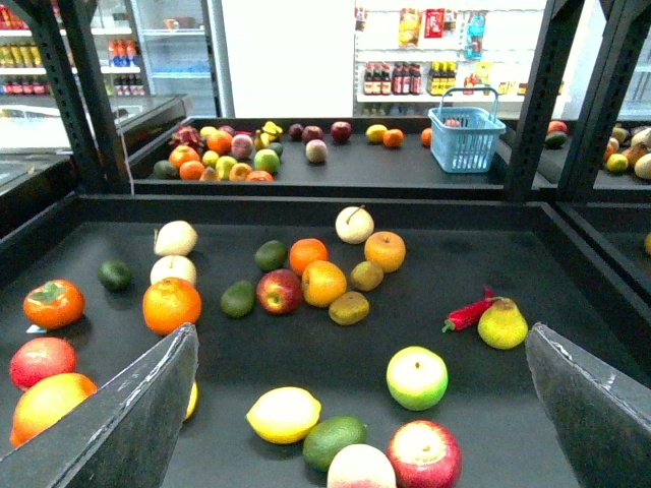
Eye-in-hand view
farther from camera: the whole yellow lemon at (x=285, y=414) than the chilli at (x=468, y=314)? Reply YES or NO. NO
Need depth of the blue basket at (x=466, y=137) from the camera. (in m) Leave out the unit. 1.306
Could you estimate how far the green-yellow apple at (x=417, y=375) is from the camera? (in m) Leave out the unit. 0.539
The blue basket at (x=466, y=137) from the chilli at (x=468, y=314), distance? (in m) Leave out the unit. 0.801
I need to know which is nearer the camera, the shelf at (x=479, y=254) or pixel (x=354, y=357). pixel (x=354, y=357)
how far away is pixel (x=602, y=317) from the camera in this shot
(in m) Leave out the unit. 0.721
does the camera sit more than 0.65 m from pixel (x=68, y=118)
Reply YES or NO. YES
